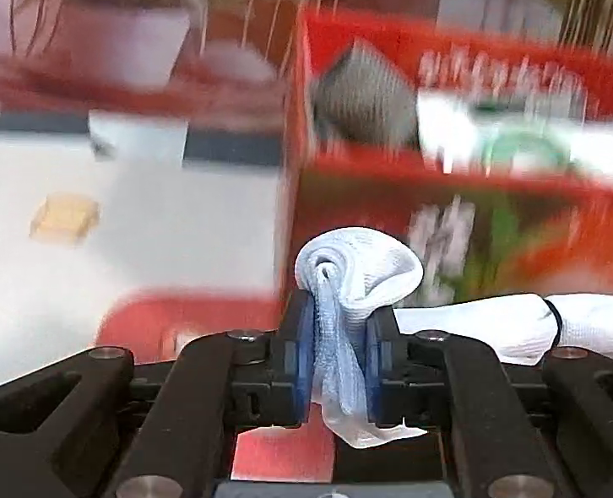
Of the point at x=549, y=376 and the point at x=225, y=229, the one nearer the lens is the point at x=549, y=376.
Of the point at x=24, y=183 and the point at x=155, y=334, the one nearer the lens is the point at x=155, y=334.
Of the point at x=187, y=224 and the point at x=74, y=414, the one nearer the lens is the point at x=74, y=414.
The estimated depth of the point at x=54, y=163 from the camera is 44.2 cm.
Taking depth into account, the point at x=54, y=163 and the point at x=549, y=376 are 42.5 cm apart.
